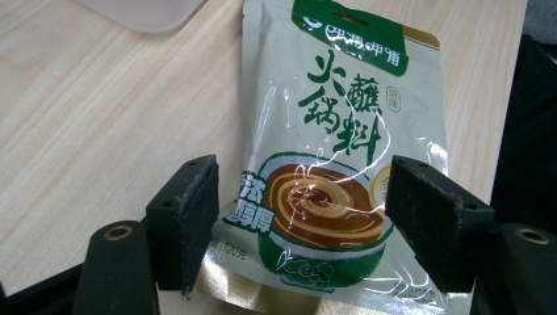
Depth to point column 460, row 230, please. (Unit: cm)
6.6 cm

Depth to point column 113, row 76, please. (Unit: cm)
14.7 cm

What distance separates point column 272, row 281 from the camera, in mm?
114 mm

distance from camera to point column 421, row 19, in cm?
19.5 cm

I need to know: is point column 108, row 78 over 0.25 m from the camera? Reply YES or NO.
NO

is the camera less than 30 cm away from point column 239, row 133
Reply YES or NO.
YES

